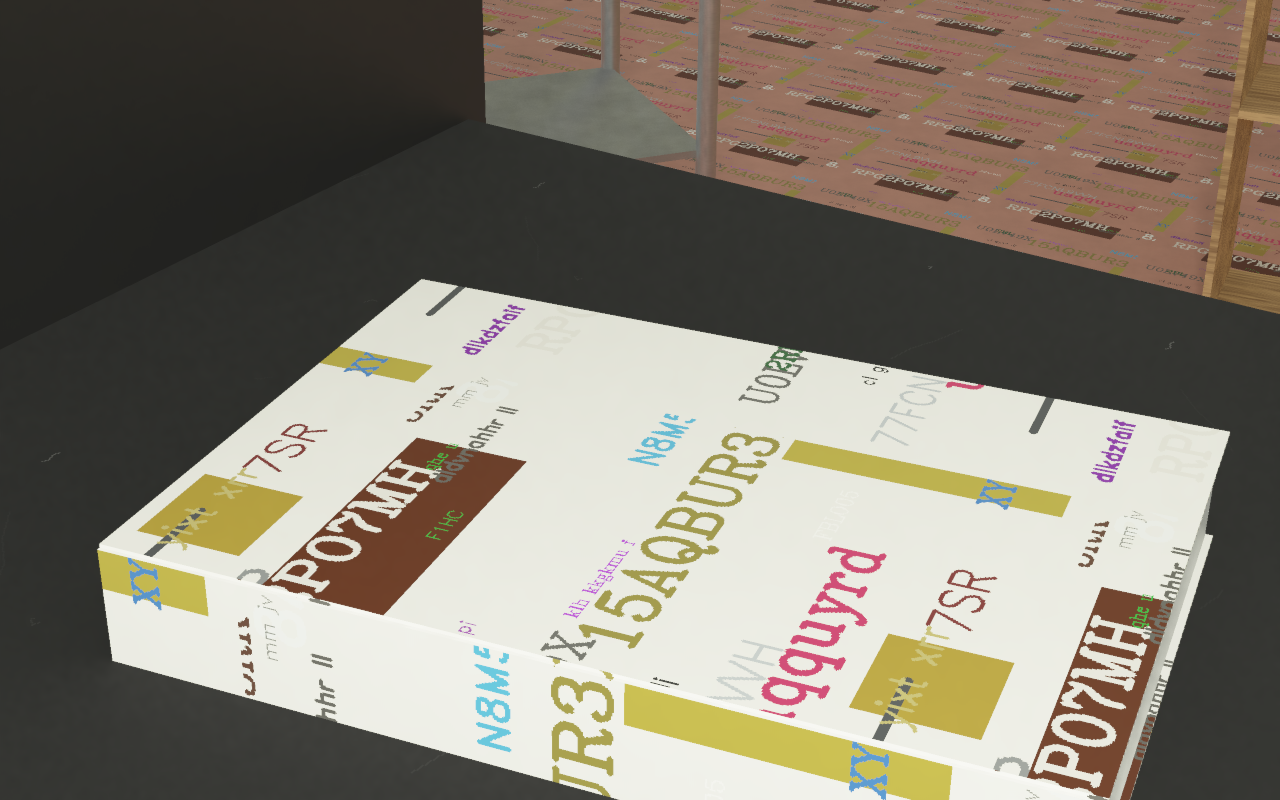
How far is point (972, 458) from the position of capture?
20.88 inches

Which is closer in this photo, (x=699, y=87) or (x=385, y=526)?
(x=385, y=526)

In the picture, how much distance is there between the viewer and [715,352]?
583 mm

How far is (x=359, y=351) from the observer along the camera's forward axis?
1.907 feet

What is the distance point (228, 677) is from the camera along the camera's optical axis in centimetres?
49.2

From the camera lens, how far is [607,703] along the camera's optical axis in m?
0.449

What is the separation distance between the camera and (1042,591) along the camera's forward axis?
0.476 m

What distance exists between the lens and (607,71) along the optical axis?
2.240m

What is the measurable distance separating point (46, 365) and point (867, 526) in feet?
0.937

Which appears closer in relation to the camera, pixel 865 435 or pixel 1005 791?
pixel 1005 791

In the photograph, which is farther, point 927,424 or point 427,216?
point 427,216

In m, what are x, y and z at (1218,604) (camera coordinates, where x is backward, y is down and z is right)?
(-0.532, 0.053, 0.150)

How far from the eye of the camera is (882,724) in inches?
16.96

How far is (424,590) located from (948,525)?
129mm

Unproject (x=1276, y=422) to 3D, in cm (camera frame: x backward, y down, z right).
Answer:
(-61.9, 0.7, 19.2)

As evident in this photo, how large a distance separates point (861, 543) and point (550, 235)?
0.904 ft

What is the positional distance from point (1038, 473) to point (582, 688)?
144mm
